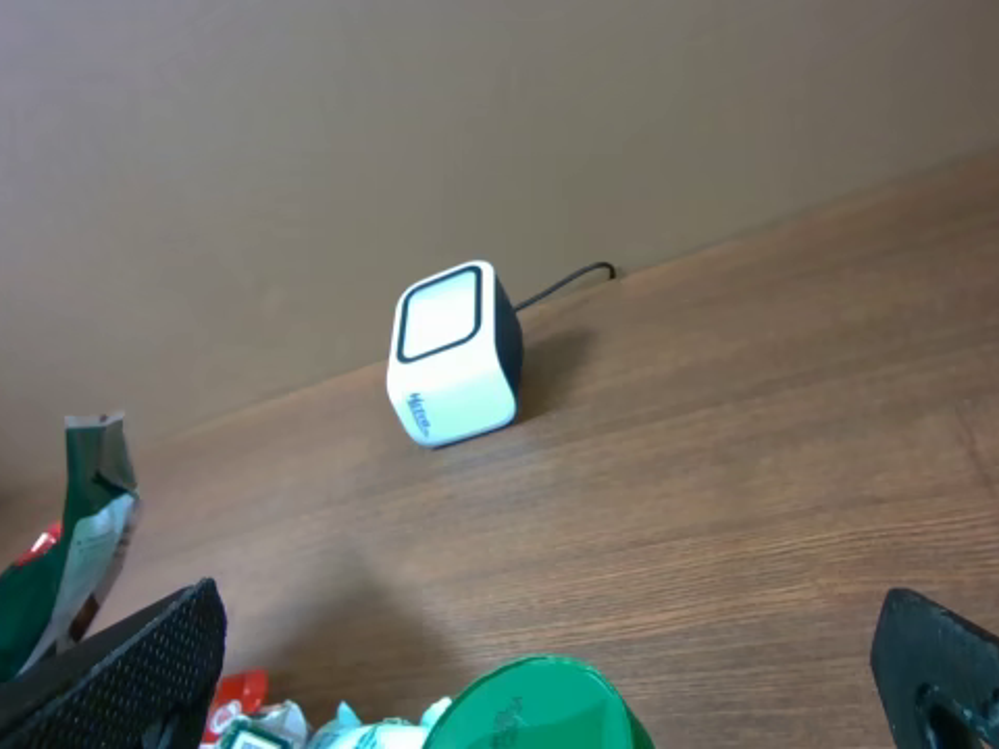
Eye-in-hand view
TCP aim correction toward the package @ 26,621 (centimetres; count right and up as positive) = (-22.3, -14.3)
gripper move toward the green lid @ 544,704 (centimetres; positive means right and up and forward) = (-0.2, -9.1, 6.1)
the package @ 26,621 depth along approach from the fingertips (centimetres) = 14.1
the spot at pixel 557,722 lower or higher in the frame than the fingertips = lower
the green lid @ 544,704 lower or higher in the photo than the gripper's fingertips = lower
